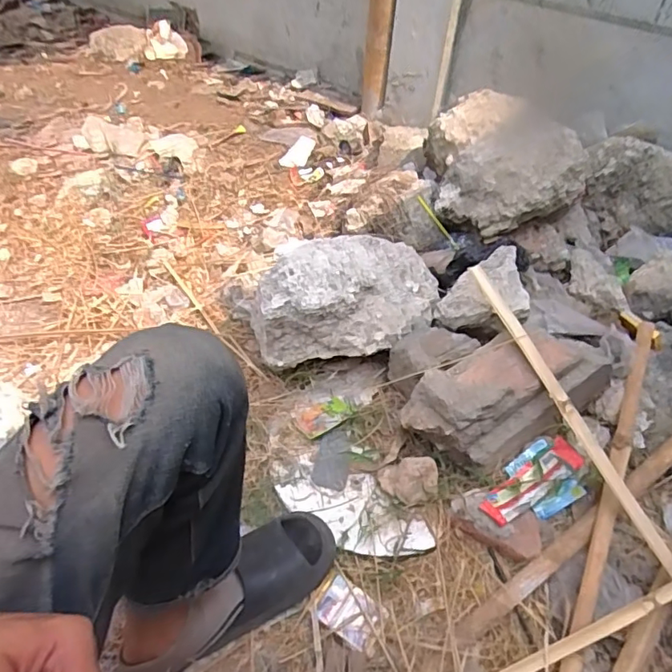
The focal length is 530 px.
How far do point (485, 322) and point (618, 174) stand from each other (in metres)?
0.580

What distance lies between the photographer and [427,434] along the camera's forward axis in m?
0.858

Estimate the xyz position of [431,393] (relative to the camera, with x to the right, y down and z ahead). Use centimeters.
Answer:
(15.3, 9.1, 84.6)

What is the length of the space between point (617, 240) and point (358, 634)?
1.031 meters

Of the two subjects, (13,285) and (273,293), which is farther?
(13,285)

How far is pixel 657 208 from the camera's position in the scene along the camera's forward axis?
1260 mm

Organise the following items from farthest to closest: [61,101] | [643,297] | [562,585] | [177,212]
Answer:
[61,101] → [177,212] → [643,297] → [562,585]

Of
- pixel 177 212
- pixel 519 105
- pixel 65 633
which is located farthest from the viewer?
pixel 177 212

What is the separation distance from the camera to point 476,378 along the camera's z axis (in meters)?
0.883

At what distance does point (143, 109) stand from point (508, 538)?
1578mm

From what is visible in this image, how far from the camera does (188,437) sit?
402mm

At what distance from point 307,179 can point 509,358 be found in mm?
846

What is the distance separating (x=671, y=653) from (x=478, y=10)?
1.427m

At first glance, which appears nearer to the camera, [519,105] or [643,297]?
[643,297]

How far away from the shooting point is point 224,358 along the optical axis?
43.0 centimetres

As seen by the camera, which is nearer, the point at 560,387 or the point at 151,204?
the point at 560,387

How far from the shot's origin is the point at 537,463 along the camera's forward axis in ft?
2.926

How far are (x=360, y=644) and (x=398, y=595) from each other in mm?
86

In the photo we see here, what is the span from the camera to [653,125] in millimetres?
1219

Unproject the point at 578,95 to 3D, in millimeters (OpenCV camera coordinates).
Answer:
(587, -582, 1285)

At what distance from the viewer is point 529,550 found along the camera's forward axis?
78.5 centimetres

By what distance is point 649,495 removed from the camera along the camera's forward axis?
83.4 centimetres

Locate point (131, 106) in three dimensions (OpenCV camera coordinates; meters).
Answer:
(-0.646, -0.724, 1.673)
